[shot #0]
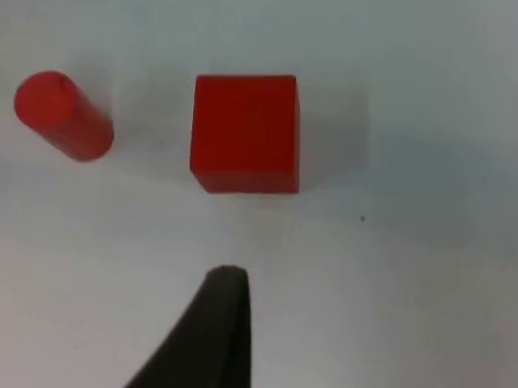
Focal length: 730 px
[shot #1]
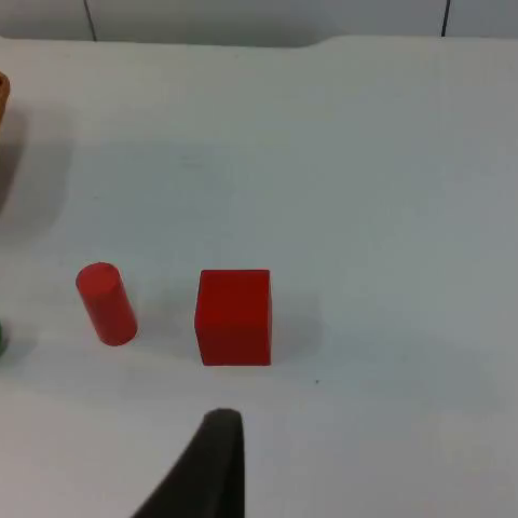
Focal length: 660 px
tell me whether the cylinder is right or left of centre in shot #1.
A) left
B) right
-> A
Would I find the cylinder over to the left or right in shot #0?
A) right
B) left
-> B
